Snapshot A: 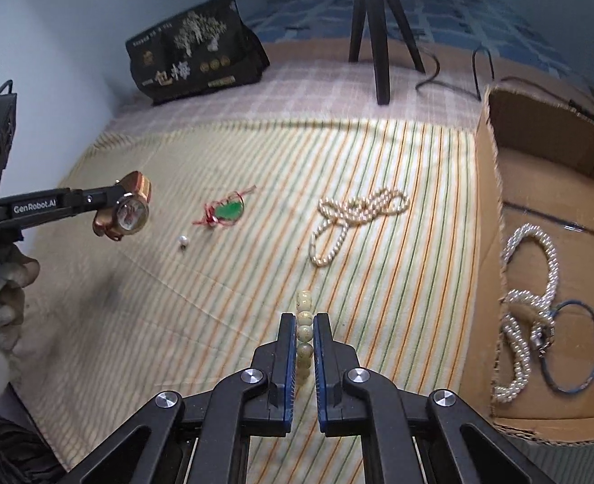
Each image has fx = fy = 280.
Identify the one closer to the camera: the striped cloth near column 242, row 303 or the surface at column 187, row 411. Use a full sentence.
Checking the striped cloth near column 242, row 303 against the surface at column 187, row 411, the one with less depth is the surface at column 187, row 411.

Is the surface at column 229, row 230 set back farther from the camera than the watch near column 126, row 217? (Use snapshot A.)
yep

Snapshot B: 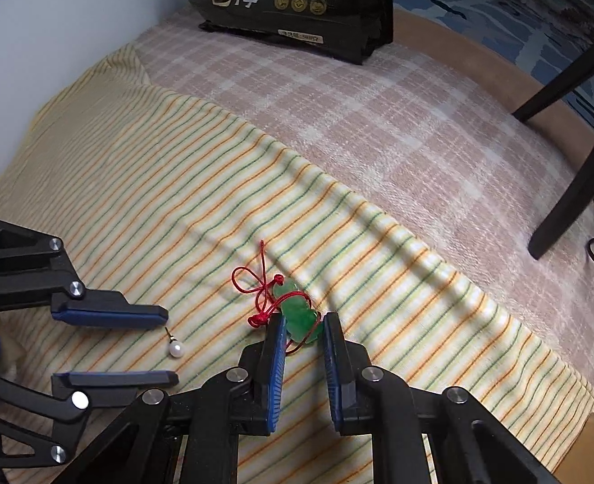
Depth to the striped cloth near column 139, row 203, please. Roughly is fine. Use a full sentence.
In this image, the depth of the striped cloth near column 139, row 203 is roughly 0.16 m.

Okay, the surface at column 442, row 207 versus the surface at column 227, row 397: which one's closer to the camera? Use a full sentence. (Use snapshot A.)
Depth-wise, of the surface at column 442, row 207 and the surface at column 227, row 397, the nearer is the surface at column 227, row 397.

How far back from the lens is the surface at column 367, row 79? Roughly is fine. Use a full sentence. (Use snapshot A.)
The depth at the surface at column 367, row 79 is 0.31 m.

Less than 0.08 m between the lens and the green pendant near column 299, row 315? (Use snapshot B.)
nope

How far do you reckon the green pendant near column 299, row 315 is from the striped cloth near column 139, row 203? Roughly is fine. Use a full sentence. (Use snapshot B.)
From the green pendant near column 299, row 315 to the striped cloth near column 139, row 203 it is 0.12 m.

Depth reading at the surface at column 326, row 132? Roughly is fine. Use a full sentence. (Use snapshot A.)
The surface at column 326, row 132 is at a depth of 0.26 m.

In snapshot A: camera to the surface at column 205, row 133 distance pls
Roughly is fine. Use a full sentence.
The estimated depth of the surface at column 205, row 133 from the camera is 0.32 m.

